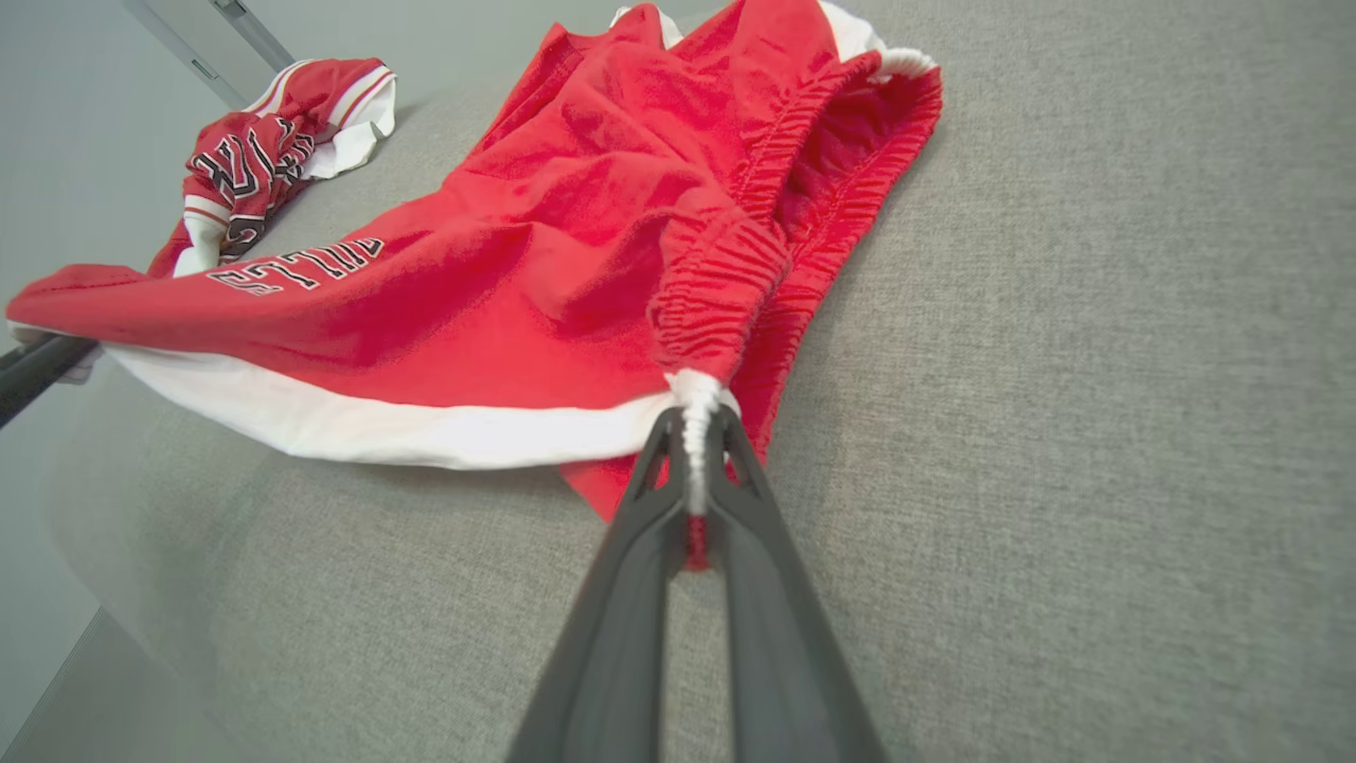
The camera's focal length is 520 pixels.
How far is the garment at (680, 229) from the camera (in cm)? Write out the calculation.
Physical size: about 24.3 cm
Edges: (258, 438), (940, 101)
Apparent size = sqrt((940 - 258)^2 + (438 - 101)^2) = 761 px
Distance from the camera = focal length * physical size / apparent size = 520 * 24.3 / 761 = 16.6 cm
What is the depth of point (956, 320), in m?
0.135
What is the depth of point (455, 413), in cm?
15.9
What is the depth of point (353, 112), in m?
0.420
